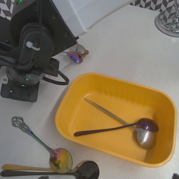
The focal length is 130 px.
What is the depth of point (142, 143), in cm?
29.6
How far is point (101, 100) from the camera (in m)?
0.361
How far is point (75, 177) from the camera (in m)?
0.278
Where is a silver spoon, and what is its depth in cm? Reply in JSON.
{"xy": [145, 138], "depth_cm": 29.5}
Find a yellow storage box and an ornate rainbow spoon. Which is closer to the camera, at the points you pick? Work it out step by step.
Yellow storage box: at (67, 109), depth ≈ 31.0 cm
Ornate rainbow spoon: at (61, 160), depth ≈ 27.3 cm
Depths: 27.3 < 31.0
Closer: ornate rainbow spoon
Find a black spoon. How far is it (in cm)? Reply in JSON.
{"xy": [88, 174], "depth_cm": 26.4}
